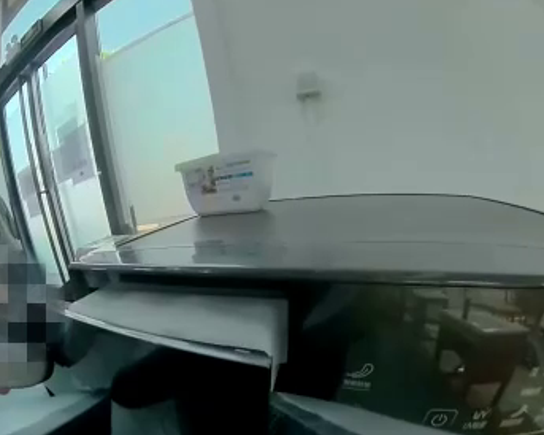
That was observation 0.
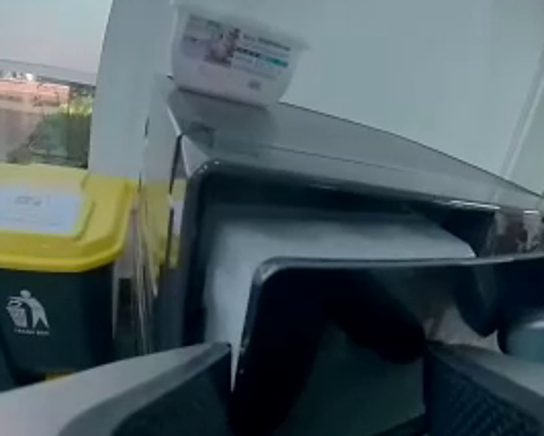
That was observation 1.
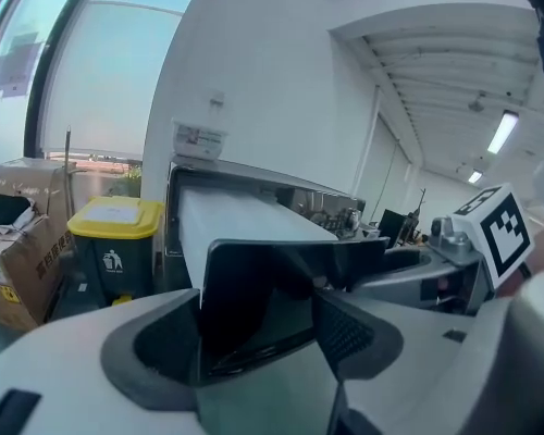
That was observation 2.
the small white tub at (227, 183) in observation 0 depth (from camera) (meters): 0.377
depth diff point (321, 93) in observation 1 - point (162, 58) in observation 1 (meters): 0.231
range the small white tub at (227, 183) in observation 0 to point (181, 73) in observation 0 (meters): 1.207
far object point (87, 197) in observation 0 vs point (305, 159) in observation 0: point (87, 197) in observation 0
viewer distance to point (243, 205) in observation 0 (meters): 0.379
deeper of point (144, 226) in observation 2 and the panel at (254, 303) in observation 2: point (144, 226) in observation 2
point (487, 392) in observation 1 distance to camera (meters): 0.055
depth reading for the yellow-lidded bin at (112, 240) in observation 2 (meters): 0.454
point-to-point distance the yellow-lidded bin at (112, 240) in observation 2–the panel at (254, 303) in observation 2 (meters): 0.689
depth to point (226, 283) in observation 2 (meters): 0.077
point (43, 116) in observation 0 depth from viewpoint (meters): 1.477
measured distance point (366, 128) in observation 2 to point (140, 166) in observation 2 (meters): 2.518
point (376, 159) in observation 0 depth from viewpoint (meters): 0.905
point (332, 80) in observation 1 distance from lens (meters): 1.003
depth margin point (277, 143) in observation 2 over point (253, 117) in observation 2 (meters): 0.190
